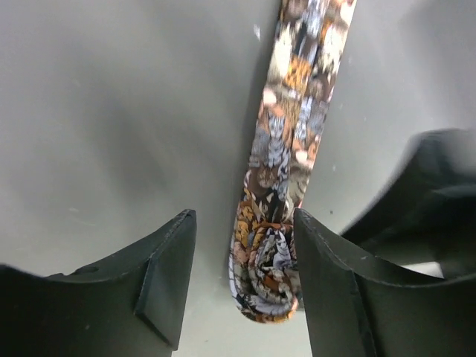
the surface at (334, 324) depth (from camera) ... 0.082 m
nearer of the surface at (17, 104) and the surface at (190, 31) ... the surface at (17, 104)
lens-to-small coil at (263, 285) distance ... 0.168 m
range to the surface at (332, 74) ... 0.192 m
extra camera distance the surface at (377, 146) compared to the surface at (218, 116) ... 0.062 m
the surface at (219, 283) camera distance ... 0.182 m
